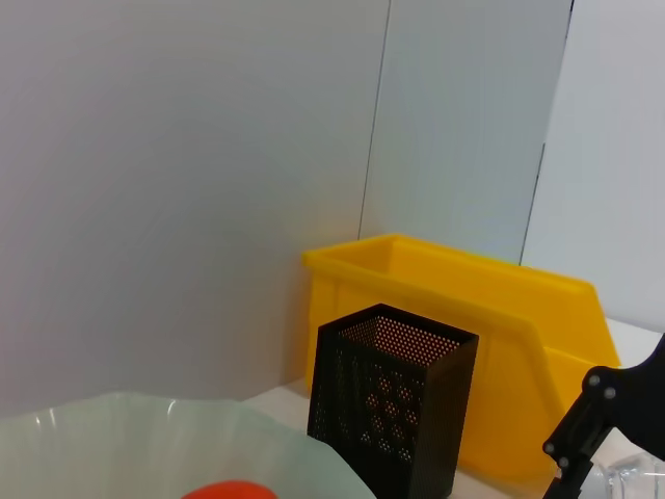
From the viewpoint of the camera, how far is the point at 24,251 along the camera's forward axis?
33.1cm

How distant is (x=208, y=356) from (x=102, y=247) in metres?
0.13

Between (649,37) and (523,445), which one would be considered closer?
(523,445)

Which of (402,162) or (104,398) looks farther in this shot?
(402,162)

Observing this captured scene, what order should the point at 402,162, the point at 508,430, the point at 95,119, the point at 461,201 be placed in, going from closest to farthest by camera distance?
the point at 95,119 < the point at 508,430 < the point at 402,162 < the point at 461,201

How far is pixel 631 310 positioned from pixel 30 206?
748 millimetres

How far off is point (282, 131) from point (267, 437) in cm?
21.4

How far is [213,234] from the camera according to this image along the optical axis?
430 mm

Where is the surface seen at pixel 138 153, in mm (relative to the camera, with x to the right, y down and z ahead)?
(-108, -57, 369)

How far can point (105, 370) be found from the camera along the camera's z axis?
1.279 ft

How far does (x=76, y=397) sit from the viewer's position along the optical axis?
1.241ft

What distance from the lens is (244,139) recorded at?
0.43 m

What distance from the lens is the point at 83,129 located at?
34.0 cm

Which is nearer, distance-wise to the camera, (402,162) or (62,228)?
(62,228)

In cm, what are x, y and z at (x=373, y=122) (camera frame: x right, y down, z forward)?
(4.2, -11.1, 54.3)

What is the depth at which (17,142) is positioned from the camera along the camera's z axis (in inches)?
12.39

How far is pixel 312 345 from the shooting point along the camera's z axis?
1.676 ft

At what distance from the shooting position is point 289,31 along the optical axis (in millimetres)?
440

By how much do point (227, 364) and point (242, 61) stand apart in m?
0.22

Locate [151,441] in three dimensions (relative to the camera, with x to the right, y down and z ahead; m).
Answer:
(-0.099, 0.108, 0.365)

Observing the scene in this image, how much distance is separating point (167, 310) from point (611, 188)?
2.077ft

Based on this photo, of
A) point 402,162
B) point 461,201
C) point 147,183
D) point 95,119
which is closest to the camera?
point 95,119

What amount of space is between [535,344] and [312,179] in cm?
20.8
